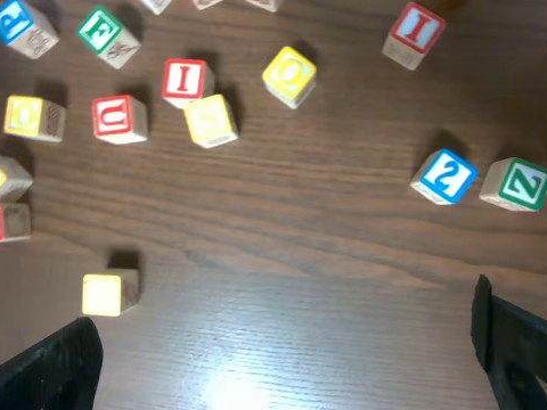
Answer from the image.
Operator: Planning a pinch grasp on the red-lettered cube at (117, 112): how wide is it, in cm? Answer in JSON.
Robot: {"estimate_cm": 4.0}
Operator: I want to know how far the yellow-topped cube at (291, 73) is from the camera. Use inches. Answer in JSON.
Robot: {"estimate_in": 10.6}
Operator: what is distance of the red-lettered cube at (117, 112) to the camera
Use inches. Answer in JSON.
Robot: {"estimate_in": 11.1}
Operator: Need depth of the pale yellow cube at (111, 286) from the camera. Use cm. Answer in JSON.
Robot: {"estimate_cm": 27.9}
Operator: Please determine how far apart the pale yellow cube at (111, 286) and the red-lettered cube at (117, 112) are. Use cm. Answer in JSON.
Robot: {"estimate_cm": 13.3}
